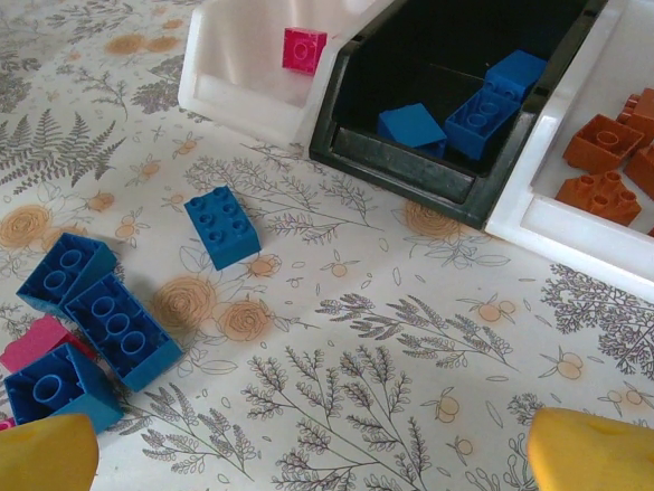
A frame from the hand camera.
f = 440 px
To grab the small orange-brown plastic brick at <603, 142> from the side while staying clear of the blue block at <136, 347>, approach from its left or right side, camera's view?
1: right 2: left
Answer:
1
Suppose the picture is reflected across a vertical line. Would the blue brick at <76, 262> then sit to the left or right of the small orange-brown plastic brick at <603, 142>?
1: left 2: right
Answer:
2
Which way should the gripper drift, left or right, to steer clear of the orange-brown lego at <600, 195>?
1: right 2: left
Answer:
2
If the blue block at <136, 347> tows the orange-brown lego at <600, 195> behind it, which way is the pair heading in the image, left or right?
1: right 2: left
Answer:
2
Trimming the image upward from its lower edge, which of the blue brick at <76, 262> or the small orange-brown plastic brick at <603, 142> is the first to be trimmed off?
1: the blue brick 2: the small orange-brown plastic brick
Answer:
1
